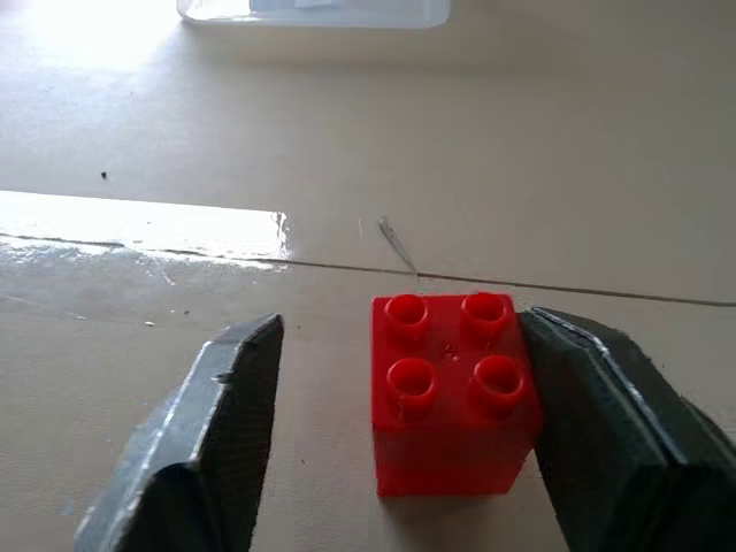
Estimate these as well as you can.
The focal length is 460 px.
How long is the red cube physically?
4.7 centimetres
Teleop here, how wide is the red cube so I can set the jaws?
3.1 centimetres
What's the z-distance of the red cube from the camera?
8.5 centimetres
